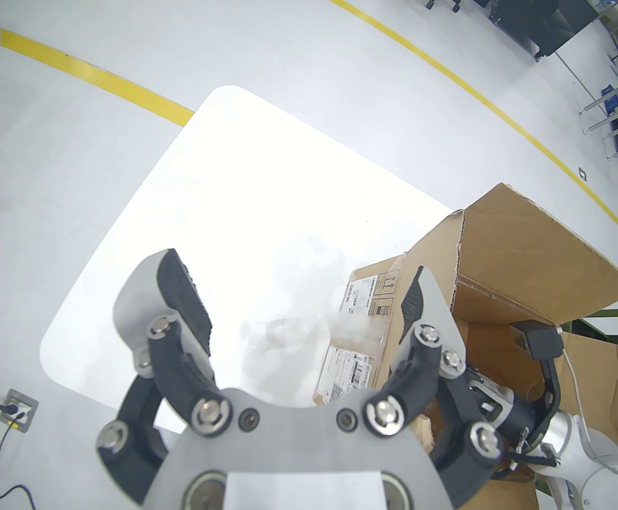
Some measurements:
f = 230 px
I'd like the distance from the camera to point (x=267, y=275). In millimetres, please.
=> Somewhere near 405 millimetres.
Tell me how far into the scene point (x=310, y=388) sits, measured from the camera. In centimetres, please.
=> That's 38.3 centimetres.
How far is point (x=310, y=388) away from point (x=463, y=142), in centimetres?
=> Just about 192.4 centimetres.
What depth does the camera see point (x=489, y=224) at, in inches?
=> About 8.3 inches.
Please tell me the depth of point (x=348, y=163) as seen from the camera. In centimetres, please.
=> Depth: 49.6 centimetres.
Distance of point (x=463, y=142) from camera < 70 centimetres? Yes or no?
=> no
